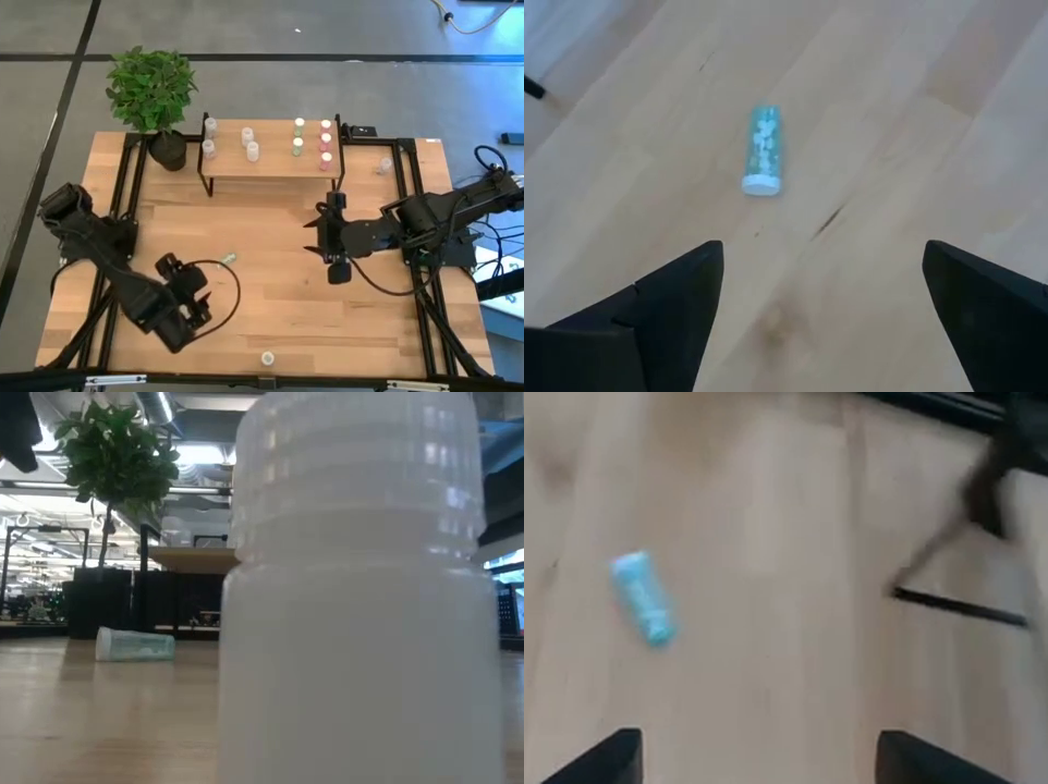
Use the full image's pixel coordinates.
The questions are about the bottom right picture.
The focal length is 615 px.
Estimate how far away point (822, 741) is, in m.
0.441
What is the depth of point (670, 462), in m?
0.515
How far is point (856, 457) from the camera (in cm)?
58.6
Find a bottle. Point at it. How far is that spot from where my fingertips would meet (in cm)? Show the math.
Where the fingertips would meet: at (759, 764), depth ~ 10.9 cm
Bottle: at (643, 596), depth ~ 43.8 cm
Forward = object depth - fingertip depth = 43.8 - 10.9 = 32.9 cm
Right of the fingertips ~ -5.1 cm
Down from the fingertips ~ -6.4 cm
Distance = sqrt(forward**2 + right**2 + down**2) = sqrt(32.9**2 + (-5.1)**2 + (-6.4)**2) = 33.9 cm
